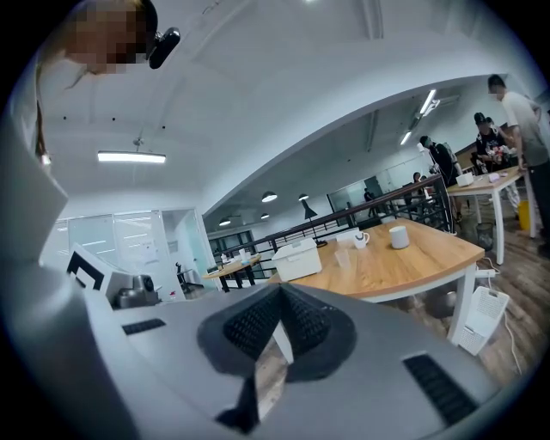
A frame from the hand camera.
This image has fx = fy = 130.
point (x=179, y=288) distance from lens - 7.1 ft
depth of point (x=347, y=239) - 3.4 ft
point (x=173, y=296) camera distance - 6.5 ft
